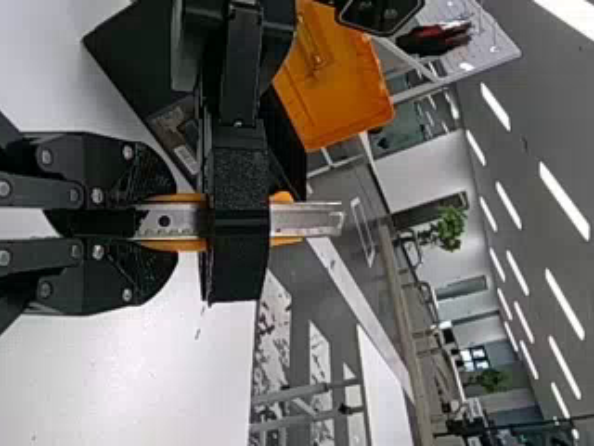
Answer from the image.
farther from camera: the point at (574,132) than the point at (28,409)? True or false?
True.

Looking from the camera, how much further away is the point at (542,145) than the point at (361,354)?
Roughly 393.8 cm.

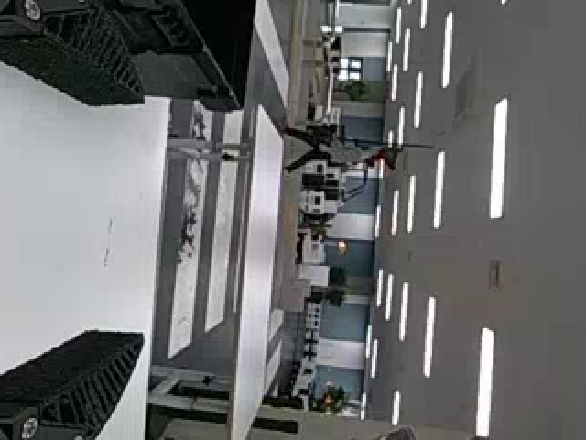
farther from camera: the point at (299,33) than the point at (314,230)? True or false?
False.

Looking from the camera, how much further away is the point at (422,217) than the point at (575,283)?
Roughly 524.8 cm.

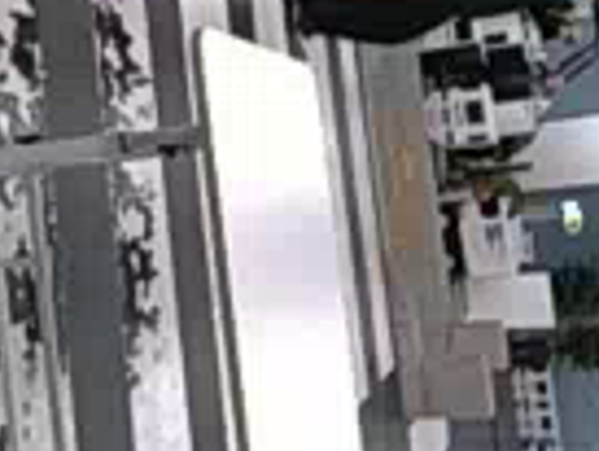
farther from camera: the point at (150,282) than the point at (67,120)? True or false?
True.

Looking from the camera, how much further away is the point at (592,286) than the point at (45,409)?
Roughly 1165.7 cm.

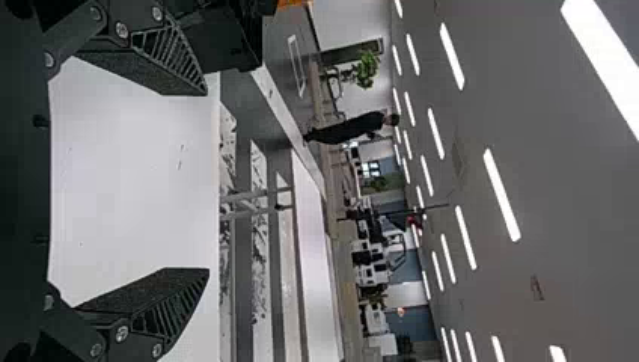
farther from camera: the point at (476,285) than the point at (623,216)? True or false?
True.

